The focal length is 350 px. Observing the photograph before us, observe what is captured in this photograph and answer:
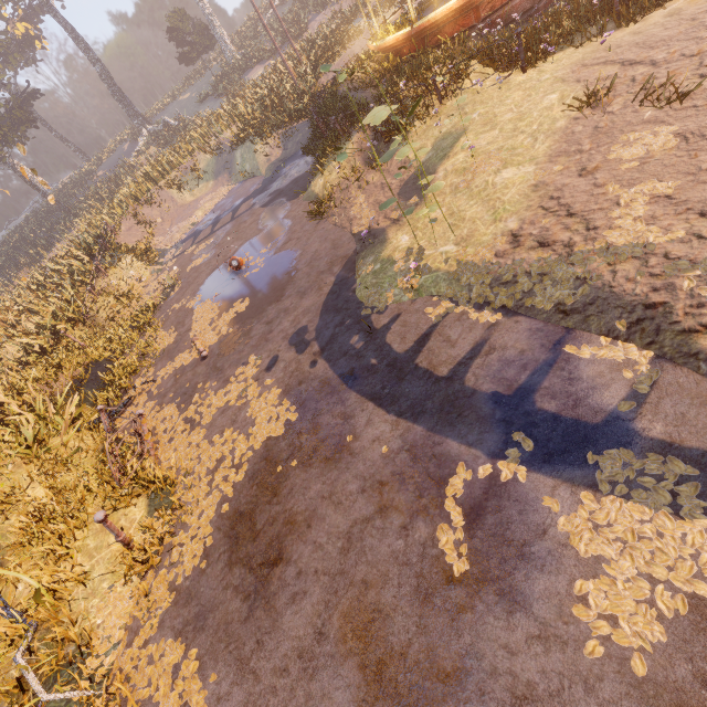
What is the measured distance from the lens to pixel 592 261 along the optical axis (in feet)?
14.8

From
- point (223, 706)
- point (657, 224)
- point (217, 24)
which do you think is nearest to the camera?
point (223, 706)

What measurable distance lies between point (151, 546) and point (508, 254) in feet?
24.0

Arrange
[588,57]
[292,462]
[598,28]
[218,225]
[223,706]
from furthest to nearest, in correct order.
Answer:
1. [218,225]
2. [598,28]
3. [588,57]
4. [292,462]
5. [223,706]

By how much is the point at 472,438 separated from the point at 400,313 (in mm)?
2759

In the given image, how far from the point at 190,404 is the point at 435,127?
30.2 ft

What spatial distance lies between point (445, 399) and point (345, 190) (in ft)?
26.7

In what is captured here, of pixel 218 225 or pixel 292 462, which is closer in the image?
pixel 292 462

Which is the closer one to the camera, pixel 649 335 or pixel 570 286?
pixel 649 335

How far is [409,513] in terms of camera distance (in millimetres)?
4141

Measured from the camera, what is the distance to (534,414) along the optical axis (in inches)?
162

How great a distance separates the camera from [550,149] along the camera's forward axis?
245 inches

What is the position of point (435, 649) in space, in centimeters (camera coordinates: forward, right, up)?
(327, 76, -274)

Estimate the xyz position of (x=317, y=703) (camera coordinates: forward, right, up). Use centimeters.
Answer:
(347, -35, -343)

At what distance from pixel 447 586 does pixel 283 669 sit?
6.68 ft

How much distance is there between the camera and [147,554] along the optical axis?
575 centimetres

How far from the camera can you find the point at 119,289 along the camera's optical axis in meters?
16.1

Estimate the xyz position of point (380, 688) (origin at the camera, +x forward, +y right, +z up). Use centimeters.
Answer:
(330, 25, -313)

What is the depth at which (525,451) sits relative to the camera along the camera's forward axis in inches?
154

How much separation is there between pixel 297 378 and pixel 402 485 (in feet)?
10.1

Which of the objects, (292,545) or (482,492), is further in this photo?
(292,545)

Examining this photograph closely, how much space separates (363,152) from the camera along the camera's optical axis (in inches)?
454

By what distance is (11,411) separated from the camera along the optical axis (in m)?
9.81
